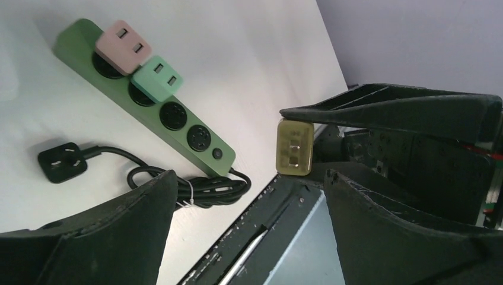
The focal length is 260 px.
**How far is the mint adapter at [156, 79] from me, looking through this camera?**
261 mm

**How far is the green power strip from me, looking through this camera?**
331 mm

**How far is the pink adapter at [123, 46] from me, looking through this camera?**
242 mm

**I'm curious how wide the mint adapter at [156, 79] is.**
39 mm

